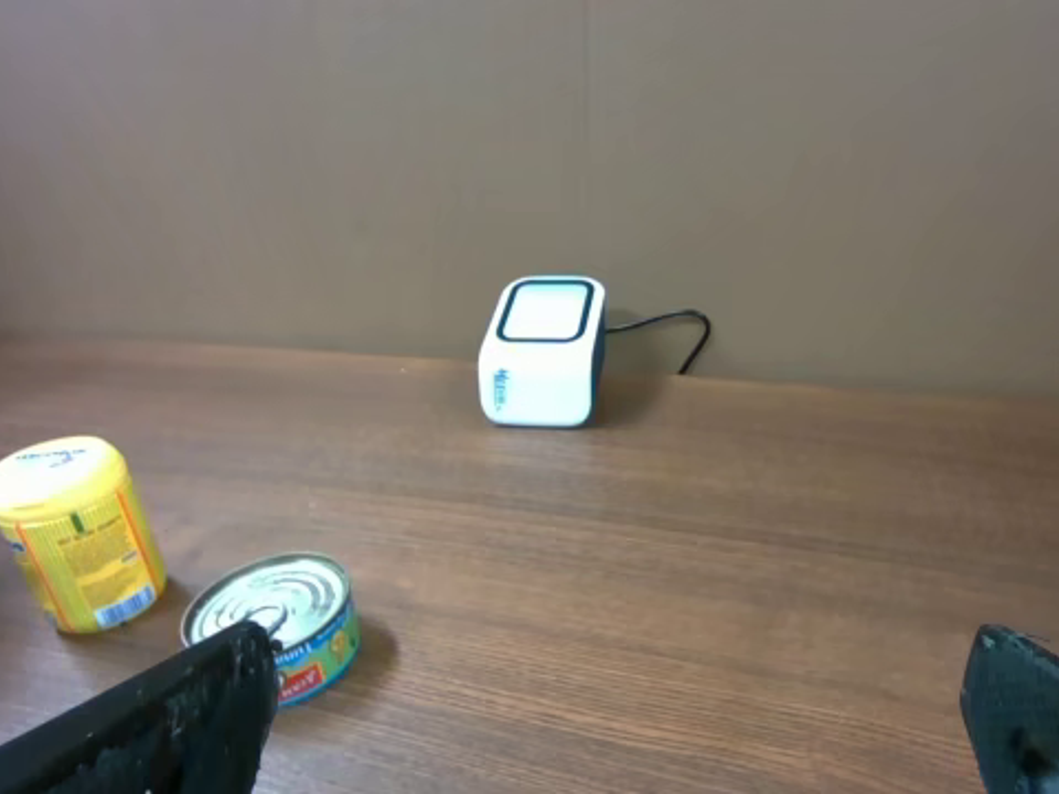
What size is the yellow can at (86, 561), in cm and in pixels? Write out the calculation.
Actual size ~ 9.8 cm
Edges: (40, 445), (112, 625)
Size in pixels = sqrt((112 - 40)**2 + (625 - 445)**2) = 194 px
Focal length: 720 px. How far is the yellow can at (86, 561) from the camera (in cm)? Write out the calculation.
Depth = focal length * actual size / size in pixels = 720 * 9.8 / 194 = 36.4 cm
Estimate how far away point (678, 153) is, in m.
0.585
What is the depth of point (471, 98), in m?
0.607
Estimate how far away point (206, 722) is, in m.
0.080
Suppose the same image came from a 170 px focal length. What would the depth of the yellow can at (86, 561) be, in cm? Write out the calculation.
Depth = focal length * actual size / size in pixels = 170 * 9.8 / 194 = 8.6 cm
